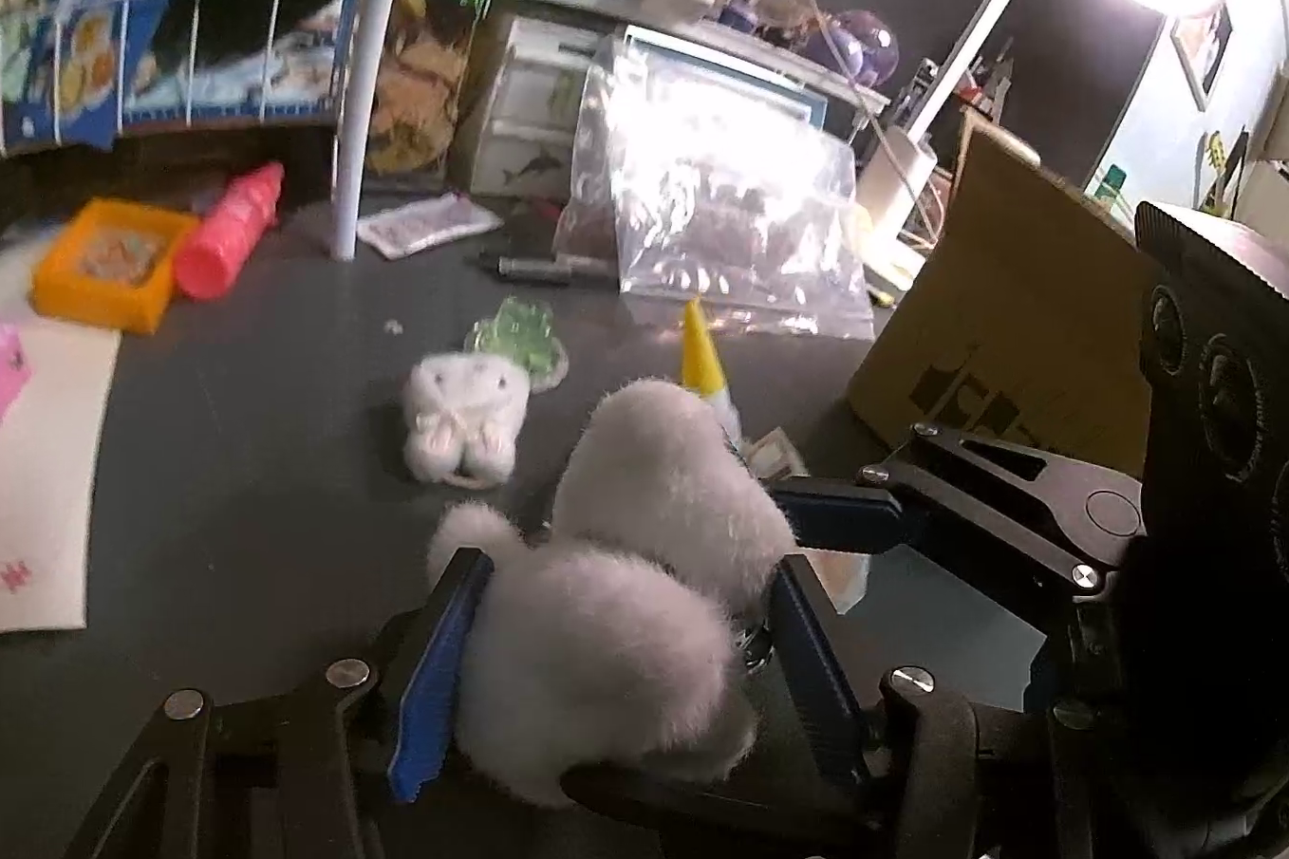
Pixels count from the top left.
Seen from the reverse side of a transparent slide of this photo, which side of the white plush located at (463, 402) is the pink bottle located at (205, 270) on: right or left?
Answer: right
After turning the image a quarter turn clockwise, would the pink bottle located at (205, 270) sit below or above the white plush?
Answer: above
